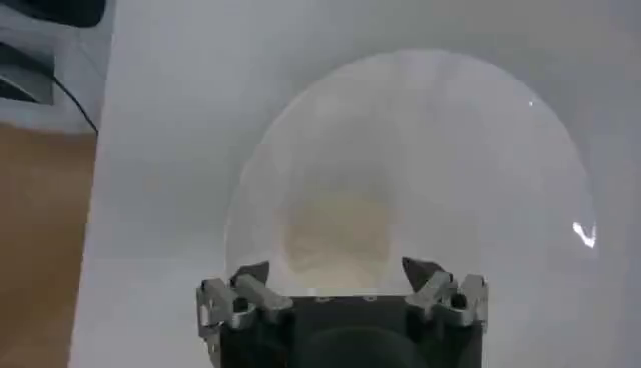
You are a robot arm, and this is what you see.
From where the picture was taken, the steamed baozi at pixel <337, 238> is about 259 mm away.
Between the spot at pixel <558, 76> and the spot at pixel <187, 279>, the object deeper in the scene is the spot at pixel <558, 76>.
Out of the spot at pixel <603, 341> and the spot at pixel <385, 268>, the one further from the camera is the spot at pixel <603, 341>.
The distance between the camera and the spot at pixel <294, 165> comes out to 243 mm.
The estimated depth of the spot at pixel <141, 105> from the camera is 237 mm.
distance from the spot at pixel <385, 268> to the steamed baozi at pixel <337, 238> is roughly 48 mm
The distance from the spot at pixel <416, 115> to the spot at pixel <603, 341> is 289 mm.
